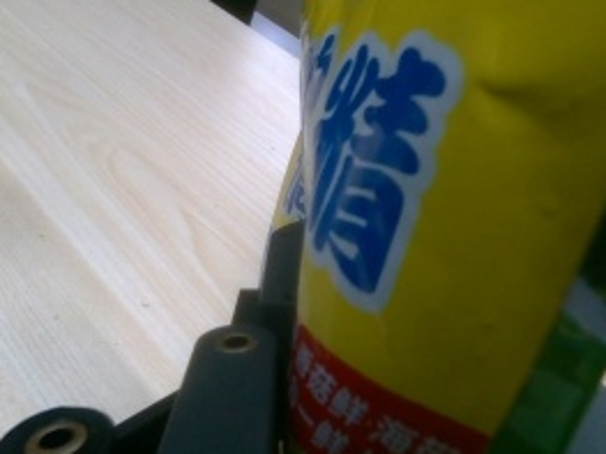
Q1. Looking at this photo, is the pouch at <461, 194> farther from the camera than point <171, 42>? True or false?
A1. False

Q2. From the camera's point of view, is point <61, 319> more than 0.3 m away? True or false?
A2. False

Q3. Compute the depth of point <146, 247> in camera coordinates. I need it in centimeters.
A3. Close to 25.2 cm.

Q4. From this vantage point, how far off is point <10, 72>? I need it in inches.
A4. Close to 13.2 in.

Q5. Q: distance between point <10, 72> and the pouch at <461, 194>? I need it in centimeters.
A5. Straight line: 37.0 cm.

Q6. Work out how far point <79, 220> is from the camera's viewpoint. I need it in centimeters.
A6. Around 25.0 cm.

